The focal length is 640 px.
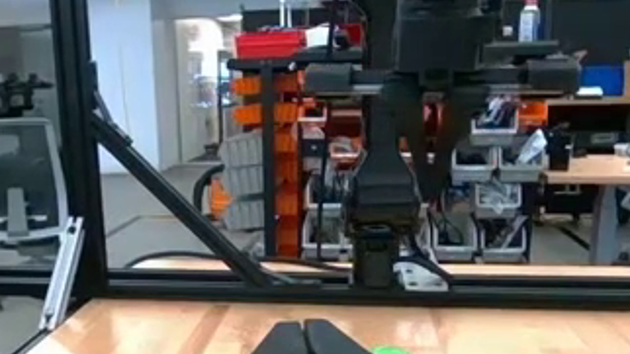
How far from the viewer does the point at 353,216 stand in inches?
28.96

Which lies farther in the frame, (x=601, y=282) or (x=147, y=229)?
(x=147, y=229)

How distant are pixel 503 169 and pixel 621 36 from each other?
248.8 centimetres

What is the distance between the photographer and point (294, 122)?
2647 millimetres

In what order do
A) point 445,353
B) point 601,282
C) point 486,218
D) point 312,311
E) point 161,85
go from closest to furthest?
point 445,353 < point 312,311 < point 601,282 < point 486,218 < point 161,85

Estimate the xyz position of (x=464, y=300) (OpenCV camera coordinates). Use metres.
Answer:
(0.170, 0.144, 0.748)

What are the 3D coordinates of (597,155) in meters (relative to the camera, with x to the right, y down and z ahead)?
(1.086, -0.074, 2.634)

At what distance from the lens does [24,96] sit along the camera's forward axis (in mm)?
3487

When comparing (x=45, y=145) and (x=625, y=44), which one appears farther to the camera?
(x=625, y=44)

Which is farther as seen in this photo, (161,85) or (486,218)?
(161,85)

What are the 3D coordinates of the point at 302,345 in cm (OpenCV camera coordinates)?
(-0.2, 2.5, 9.1)

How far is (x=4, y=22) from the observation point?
4.545m

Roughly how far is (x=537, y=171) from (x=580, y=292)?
4.827 ft

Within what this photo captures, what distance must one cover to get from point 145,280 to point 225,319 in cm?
14.8

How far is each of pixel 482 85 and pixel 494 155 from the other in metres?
1.792

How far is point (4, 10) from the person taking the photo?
4.541 metres

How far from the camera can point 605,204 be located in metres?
2.682

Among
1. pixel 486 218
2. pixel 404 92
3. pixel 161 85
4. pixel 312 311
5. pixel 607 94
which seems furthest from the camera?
pixel 161 85

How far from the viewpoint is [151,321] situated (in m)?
0.690

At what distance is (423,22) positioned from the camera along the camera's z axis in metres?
0.435

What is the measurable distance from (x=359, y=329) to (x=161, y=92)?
434.9cm

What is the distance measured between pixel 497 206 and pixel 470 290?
1514mm

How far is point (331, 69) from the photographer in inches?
17.91
